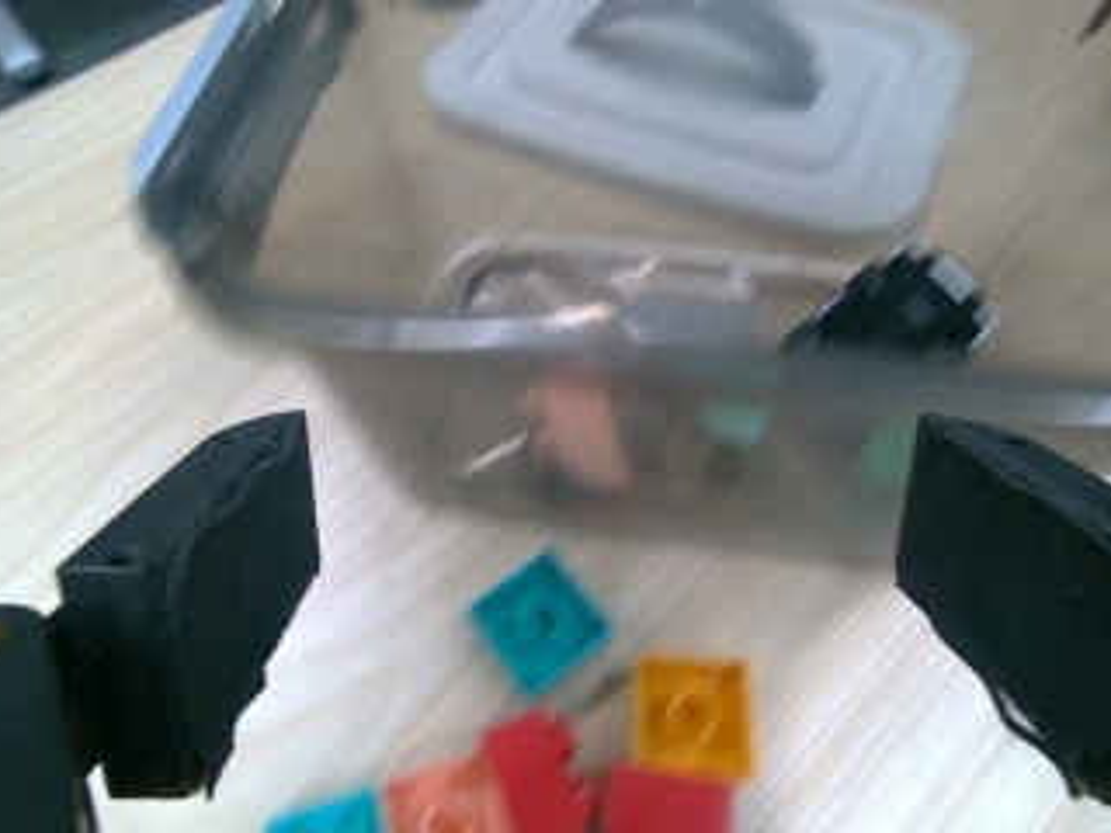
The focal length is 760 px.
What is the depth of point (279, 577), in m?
0.086
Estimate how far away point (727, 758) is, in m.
0.203
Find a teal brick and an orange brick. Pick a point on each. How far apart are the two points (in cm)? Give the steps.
Teal brick: at (539, 619), depth ~ 22.7 cm
Orange brick: at (692, 716), depth ~ 21.0 cm
Gap in the image plane ~ 4.8 cm
Depth gap = 22.7 - 21.0 = 1.7 cm
Straight-line distance = sqrt(gap in the image plane**2 + depth gap**2) = sqrt(4.8**2 + 1.7**2) = 5.1 cm
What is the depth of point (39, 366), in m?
0.302
